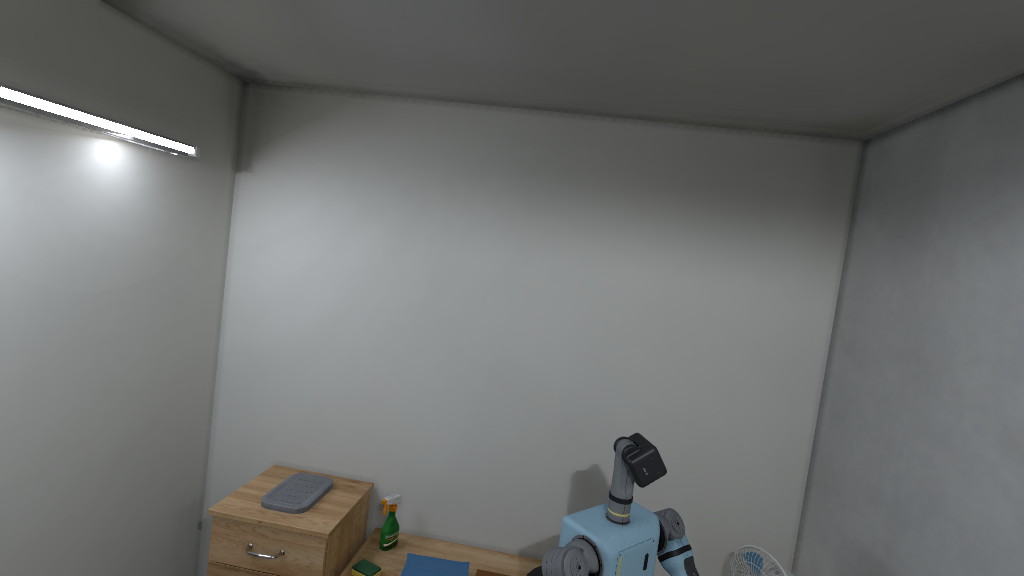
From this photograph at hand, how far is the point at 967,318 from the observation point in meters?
1.305

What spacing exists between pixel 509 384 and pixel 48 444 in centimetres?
155.6

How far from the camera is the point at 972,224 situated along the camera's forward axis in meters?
1.331

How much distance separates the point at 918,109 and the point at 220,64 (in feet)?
8.277

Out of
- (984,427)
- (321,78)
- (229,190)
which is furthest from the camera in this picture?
(229,190)

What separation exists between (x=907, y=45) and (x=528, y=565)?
2.155 metres

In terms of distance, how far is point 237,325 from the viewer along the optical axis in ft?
7.364

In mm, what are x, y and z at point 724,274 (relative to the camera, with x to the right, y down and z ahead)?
(860, -55, 1988)

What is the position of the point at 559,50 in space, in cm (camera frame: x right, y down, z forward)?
(14.1, -70.3, 145.3)

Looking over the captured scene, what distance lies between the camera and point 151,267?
1.837m

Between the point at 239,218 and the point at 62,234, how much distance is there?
74.9cm

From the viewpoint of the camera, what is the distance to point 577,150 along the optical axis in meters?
2.034

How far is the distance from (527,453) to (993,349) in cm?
154.5

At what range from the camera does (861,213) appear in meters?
1.856

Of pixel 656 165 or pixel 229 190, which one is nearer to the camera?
pixel 656 165

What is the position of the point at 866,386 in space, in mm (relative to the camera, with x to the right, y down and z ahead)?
(1218, 338, 1687)

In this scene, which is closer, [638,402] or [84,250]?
[84,250]

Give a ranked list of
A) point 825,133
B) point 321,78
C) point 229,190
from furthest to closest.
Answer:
point 229,190 > point 321,78 > point 825,133

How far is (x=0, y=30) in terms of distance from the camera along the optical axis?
1277mm

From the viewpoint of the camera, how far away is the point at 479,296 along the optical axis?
83.01 inches

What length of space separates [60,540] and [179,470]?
49.8 centimetres

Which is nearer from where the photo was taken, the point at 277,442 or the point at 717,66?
the point at 717,66

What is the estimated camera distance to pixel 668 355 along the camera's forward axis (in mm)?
2027
